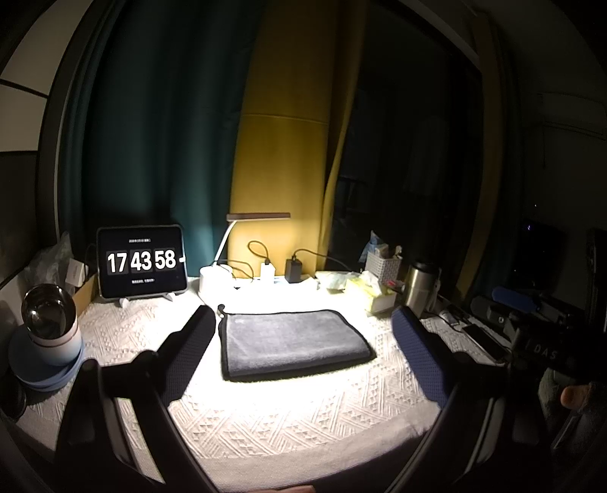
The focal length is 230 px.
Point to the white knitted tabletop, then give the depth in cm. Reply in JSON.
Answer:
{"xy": [303, 410], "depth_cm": 30.1}

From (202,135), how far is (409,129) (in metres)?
0.843

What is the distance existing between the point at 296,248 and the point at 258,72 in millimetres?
533

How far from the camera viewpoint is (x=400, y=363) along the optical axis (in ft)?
1.377

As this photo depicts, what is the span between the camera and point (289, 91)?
0.521 m

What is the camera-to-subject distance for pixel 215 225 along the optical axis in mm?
630

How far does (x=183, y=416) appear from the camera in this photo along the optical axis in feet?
0.778

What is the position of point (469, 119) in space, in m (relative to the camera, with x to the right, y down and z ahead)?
(0.984, -0.736, 0.953)

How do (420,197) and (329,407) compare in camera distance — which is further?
(420,197)

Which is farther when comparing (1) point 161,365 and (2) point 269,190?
(2) point 269,190

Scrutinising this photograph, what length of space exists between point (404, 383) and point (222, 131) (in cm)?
74.0

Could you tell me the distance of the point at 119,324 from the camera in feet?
1.202

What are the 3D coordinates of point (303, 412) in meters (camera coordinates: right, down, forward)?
(0.002, 0.265, 0.295)

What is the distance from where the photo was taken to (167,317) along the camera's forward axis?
44.9 centimetres

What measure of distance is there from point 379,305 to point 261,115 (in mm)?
595

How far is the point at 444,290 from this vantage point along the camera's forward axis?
118.7 centimetres

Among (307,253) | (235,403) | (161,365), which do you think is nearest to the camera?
(161,365)

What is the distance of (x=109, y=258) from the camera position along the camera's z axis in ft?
1.407

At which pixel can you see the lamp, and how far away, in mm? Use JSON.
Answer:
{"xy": [258, 217], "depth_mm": 455}
